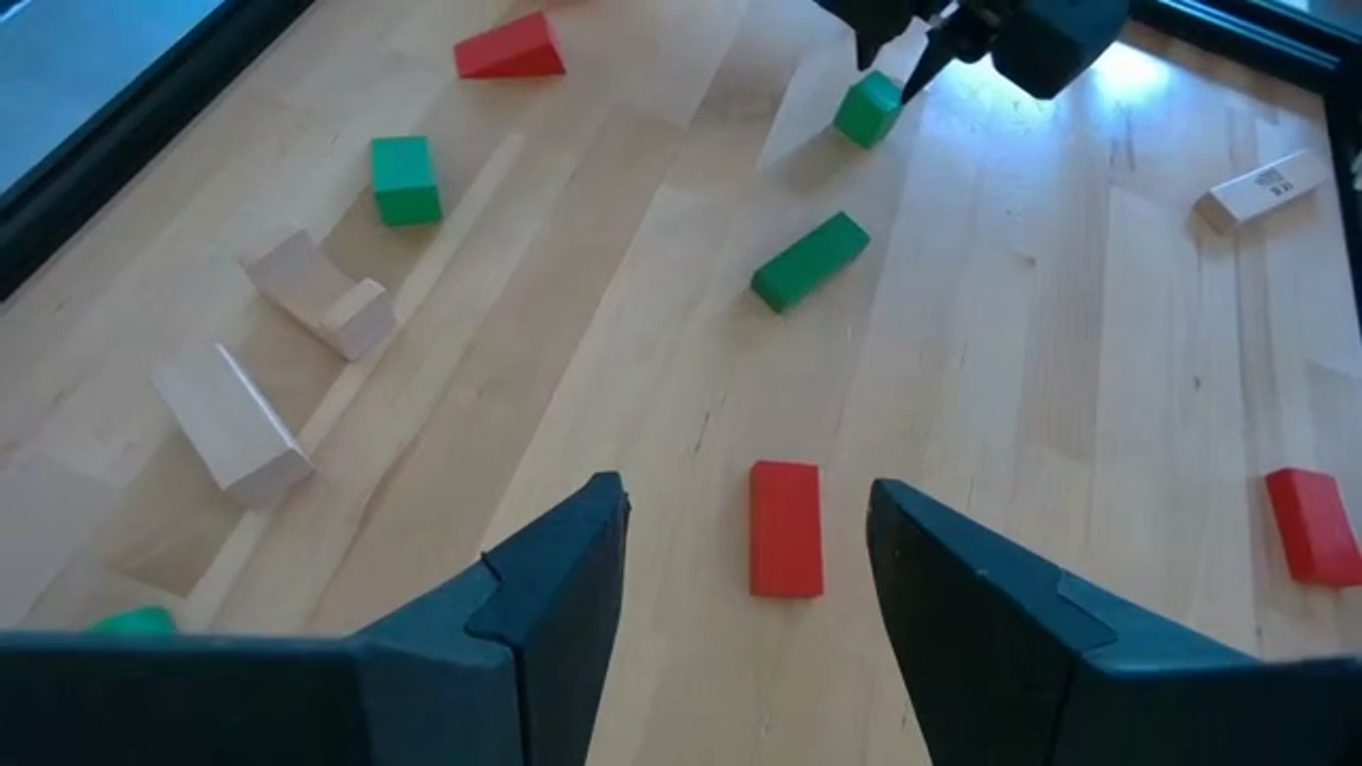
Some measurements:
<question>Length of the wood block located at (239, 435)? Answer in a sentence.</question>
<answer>Lengthwise, the wood block located at (239, 435) comes in at around 7.1 centimetres.</answer>
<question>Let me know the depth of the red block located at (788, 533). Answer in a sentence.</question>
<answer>The distance from the camera to the red block located at (788, 533) is 31.9 centimetres.</answer>
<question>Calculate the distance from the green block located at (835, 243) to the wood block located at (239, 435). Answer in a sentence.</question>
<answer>The 3D distance between the green block located at (835, 243) and the wood block located at (239, 435) comes to 31.2 centimetres.</answer>
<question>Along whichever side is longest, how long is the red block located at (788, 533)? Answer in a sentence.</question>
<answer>Measured end to end, the red block located at (788, 533) is approximately 6.3 centimetres.</answer>
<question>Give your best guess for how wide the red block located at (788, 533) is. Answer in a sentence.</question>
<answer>Edge to edge, the red block located at (788, 533) spans 3.2 centimetres.</answer>
